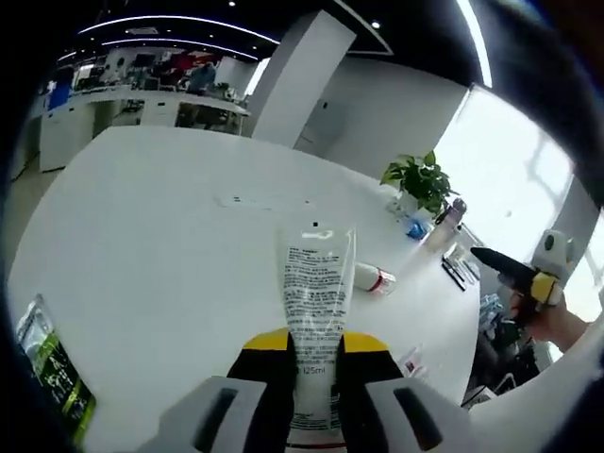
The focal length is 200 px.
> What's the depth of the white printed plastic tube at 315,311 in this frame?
The camera is 0.113 m from the white printed plastic tube at 315,311.
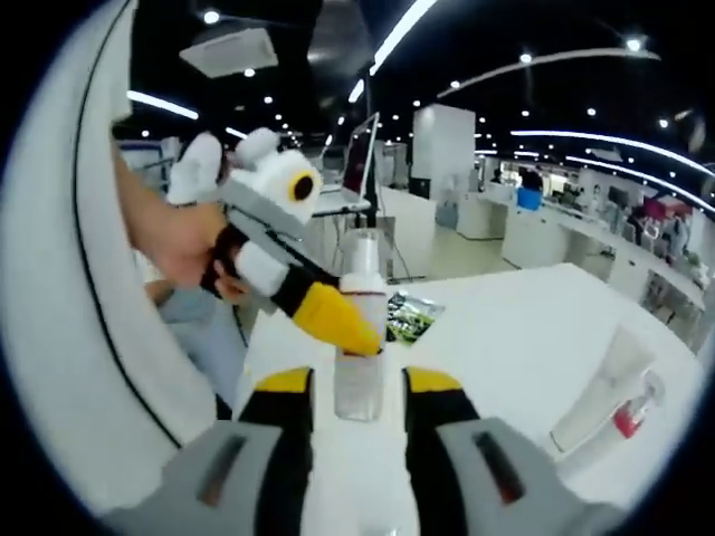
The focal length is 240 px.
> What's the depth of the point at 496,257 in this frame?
The camera is 2.735 m from the point at 496,257.
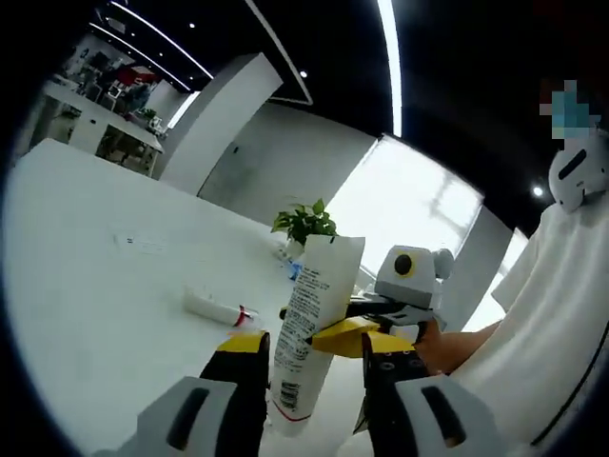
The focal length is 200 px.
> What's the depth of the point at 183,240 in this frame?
The camera is 0.515 m from the point at 183,240.
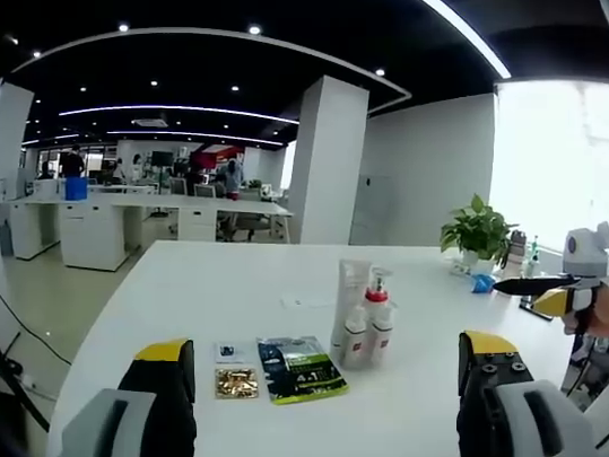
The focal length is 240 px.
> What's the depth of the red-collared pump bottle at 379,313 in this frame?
The camera is 0.356 m from the red-collared pump bottle at 379,313.
